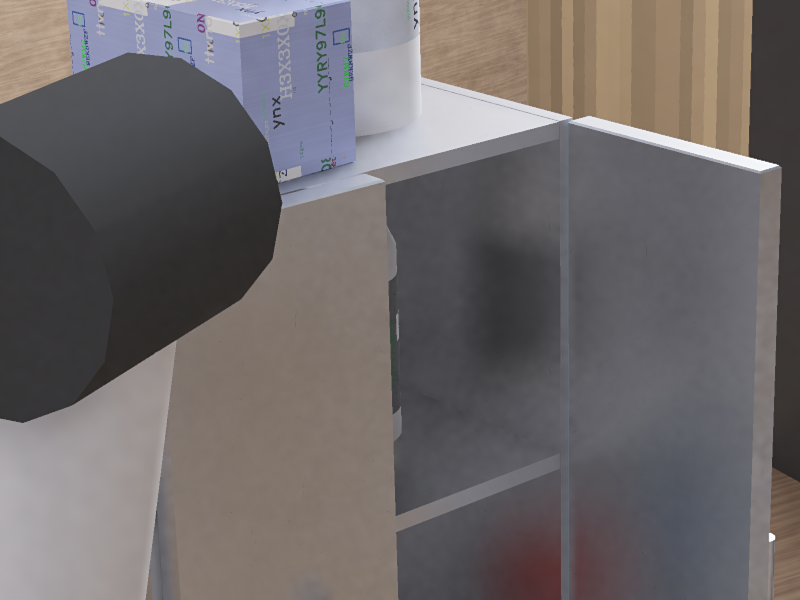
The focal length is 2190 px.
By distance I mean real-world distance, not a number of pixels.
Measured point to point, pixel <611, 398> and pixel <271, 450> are 19.5 centimetres apart.
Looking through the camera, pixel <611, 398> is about 107.1 centimetres away.
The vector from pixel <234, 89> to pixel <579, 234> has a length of 20.8 centimetres.
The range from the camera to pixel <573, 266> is 106.9 centimetres.
